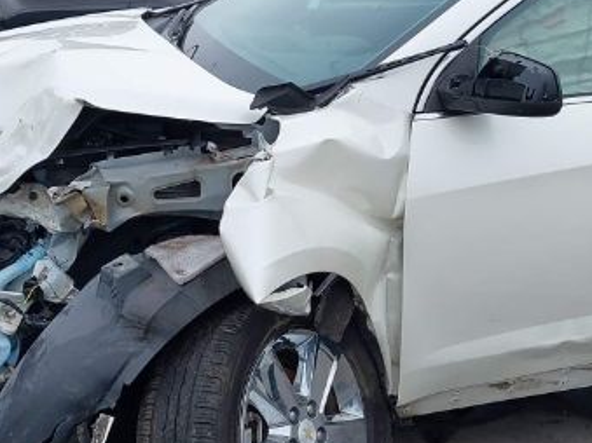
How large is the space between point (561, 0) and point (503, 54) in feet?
1.38

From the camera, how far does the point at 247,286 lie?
2898 millimetres

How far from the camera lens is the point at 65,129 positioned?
324cm

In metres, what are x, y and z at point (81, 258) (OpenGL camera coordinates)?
(-0.60, -0.10, -3.46)

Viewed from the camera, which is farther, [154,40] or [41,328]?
[154,40]

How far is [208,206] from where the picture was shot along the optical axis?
11.0 ft

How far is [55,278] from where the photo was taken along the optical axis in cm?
330

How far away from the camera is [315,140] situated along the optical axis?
10.3 ft

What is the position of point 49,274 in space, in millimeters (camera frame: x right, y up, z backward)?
(-653, -139, -3305)

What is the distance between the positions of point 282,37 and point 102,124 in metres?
0.74

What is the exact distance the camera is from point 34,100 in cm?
338

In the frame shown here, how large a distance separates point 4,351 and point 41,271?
23 centimetres

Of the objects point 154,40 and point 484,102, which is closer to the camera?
point 484,102

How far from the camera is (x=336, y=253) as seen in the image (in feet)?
10.1

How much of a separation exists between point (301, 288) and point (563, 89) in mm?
1062

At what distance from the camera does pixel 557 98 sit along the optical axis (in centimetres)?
315

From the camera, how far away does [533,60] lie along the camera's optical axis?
10.6 ft

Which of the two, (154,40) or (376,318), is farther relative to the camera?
(154,40)

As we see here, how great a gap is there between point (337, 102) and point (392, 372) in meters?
0.78

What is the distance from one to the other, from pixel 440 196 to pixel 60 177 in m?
1.06

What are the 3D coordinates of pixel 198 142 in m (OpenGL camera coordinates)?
(-0.27, 0.23, -3.39)
